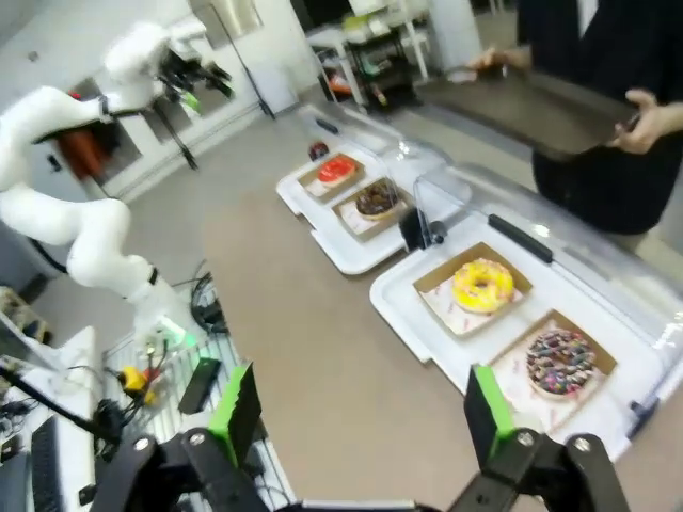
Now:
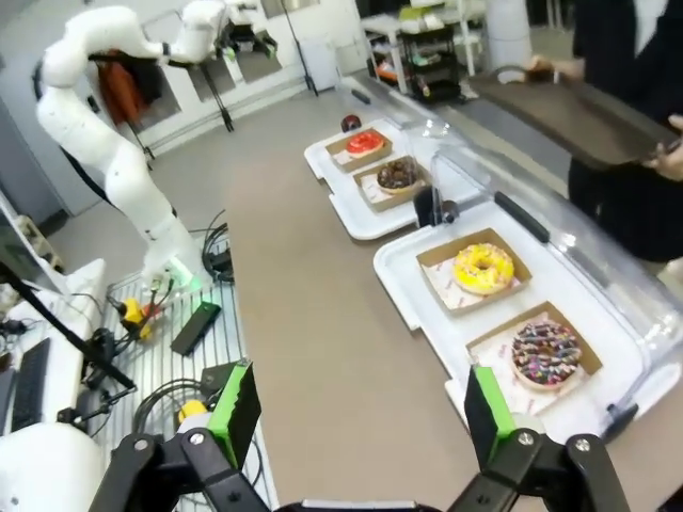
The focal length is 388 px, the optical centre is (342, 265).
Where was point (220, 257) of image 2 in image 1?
[209, 309]
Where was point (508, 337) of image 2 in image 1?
[520, 353]
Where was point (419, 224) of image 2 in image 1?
[409, 249]
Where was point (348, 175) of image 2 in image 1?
[326, 206]
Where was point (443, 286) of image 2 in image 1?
[445, 310]
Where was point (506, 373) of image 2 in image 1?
[523, 389]
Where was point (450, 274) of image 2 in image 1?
[450, 297]
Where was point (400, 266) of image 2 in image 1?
[398, 296]
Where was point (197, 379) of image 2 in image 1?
hidden
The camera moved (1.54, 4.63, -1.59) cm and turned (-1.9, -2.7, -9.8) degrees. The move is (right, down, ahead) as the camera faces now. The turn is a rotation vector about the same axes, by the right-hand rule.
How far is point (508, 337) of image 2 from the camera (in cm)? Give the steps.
In image 1: (520, 353)
Lens distortion: too large to triangulate
Depth ≈ 50.2 cm
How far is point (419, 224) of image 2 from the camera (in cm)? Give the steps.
In image 1: (409, 249)
Lens distortion: small
Without the rotation = (409, 249) rotated by (1.9, 2.7, 9.8) degrees = (431, 249)
Disparity in y = 249 - 224 = 25 px
Pixels from centre = 249 - 265 = -16 px
Depth = (focal length × move down - pixels from centre × move ahead) / disparity = (388 × 4.63 - (-16) × (-1.59)) / 25 = (1796.44 - 25.44) / 25 = 1771 / 25 = 70.8 cm
